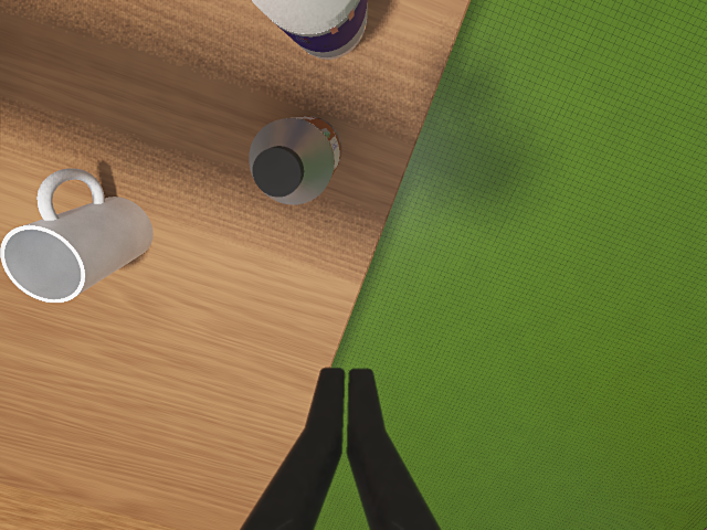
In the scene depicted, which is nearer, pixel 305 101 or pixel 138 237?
pixel 305 101

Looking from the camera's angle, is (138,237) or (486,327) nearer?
(138,237)

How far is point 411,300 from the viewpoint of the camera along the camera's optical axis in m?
1.190

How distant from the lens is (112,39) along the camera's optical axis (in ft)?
1.150

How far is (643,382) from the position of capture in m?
1.269

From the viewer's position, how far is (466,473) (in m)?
1.447

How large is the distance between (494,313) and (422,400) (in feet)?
1.297

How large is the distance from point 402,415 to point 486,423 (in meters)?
0.294

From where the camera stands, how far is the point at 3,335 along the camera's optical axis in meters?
0.475

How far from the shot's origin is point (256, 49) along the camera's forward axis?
34.9cm

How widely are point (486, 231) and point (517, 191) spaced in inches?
5.22

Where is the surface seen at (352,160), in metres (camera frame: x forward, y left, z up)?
(0.382, 0.001, 0.103)

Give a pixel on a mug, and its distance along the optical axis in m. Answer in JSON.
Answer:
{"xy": [84, 231], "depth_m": 0.328}

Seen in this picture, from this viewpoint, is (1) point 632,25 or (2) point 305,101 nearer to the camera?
(2) point 305,101

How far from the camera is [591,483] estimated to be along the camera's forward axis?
1.442m

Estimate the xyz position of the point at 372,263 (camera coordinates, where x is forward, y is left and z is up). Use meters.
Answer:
(1.148, -0.057, 0.005)

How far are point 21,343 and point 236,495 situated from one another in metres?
0.348

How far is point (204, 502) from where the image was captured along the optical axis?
22.56 inches

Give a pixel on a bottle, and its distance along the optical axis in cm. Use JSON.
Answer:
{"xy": [286, 166], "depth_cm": 23.7}
